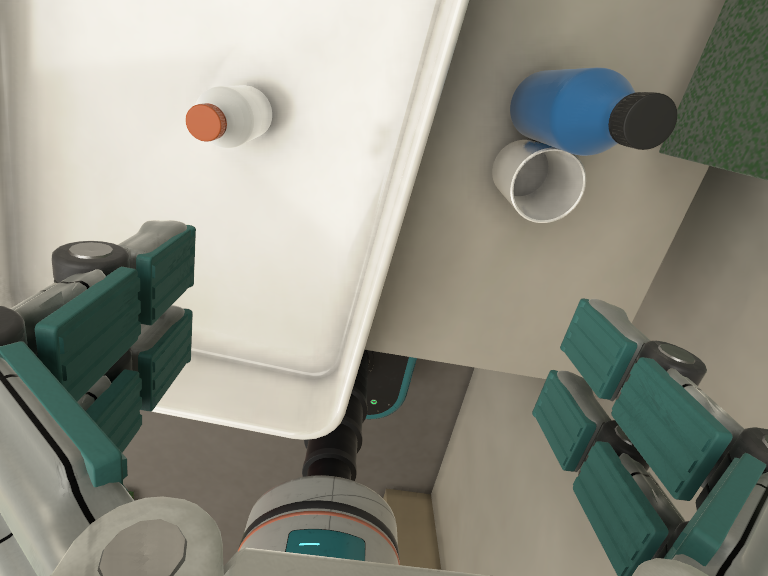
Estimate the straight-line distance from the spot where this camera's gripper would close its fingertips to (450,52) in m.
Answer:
0.299

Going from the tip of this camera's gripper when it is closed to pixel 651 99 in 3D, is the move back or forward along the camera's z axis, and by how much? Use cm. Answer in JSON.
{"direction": "forward", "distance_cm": 14.6}

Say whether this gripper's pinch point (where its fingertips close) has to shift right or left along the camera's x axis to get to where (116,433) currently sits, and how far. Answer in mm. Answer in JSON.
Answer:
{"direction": "left", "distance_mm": 61}

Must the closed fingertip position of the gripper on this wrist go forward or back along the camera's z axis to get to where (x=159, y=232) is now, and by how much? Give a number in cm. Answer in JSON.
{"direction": "back", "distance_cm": 2.8}

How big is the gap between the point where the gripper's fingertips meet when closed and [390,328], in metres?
0.469

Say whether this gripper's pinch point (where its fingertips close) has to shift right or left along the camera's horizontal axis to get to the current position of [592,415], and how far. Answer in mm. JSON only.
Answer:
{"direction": "right", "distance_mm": 63}

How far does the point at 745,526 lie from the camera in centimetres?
6.8

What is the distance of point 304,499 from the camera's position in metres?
0.776

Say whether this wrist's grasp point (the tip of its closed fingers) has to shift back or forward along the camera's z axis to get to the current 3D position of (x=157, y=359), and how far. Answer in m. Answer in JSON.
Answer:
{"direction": "back", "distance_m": 0.027}

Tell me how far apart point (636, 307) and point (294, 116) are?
50.1 centimetres

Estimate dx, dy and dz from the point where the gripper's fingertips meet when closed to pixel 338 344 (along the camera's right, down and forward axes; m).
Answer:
(-0.060, 0.062, 0.455)

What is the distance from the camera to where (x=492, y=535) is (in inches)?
50.57

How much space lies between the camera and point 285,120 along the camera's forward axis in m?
0.485

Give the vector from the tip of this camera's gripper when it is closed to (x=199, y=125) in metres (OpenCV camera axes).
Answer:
(-0.144, -0.141, 0.206)

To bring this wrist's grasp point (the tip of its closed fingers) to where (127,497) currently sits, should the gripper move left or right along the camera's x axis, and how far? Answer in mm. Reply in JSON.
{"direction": "left", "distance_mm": 32}

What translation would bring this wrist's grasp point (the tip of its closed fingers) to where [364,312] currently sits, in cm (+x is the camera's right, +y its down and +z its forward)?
(-1.9, 1.2, 31.2)

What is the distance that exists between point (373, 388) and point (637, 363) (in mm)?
1402

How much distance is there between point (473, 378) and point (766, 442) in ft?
5.395

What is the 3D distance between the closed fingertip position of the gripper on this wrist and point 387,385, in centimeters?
136.0

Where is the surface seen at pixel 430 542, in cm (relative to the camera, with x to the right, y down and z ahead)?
(18.1, 99.0, 175.3)
